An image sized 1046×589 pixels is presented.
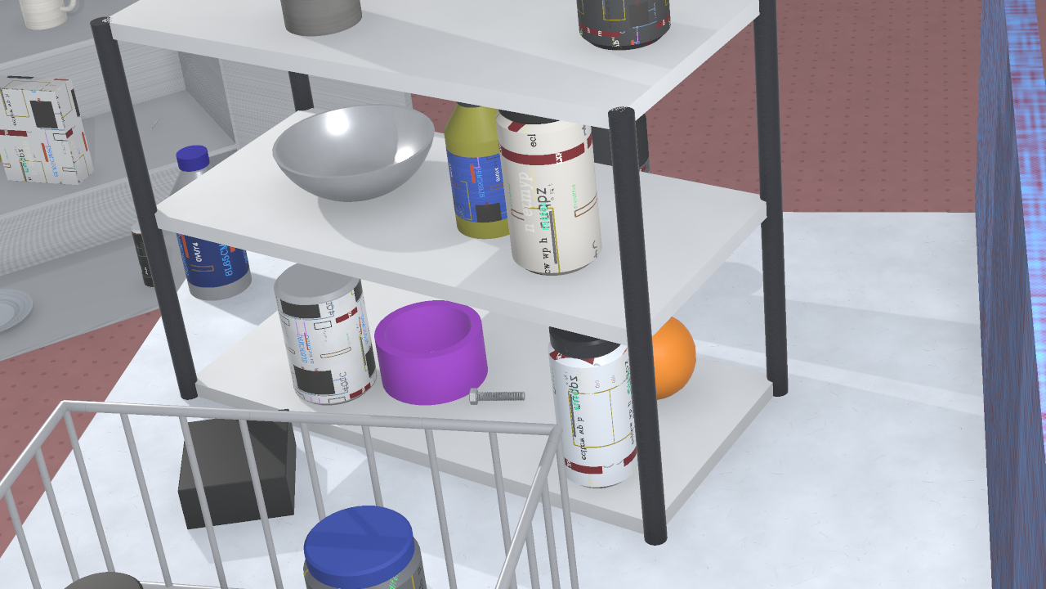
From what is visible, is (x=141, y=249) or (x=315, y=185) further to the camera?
(x=141, y=249)

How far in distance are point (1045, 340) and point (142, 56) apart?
119.45 inches

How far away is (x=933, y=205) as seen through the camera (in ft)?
11.839

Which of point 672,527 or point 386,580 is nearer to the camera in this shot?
point 386,580

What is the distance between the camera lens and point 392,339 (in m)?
1.577

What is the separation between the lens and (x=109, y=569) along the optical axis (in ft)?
4.517

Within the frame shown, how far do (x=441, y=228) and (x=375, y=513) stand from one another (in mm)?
293

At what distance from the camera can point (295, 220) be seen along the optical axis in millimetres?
1479

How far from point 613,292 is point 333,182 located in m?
0.265

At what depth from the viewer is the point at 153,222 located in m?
1.517

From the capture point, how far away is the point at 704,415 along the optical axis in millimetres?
1484

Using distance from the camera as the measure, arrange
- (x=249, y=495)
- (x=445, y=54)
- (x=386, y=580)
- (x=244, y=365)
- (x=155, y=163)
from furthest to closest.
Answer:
(x=155, y=163) → (x=244, y=365) → (x=249, y=495) → (x=445, y=54) → (x=386, y=580)

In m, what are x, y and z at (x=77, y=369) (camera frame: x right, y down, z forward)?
(-0.849, 0.142, 3.409)

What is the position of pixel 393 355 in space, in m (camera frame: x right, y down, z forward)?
(-0.110, 0.052, 1.522)

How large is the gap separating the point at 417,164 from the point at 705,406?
313 mm

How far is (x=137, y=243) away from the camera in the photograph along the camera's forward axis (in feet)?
11.717

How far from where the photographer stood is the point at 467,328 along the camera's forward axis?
1.577m
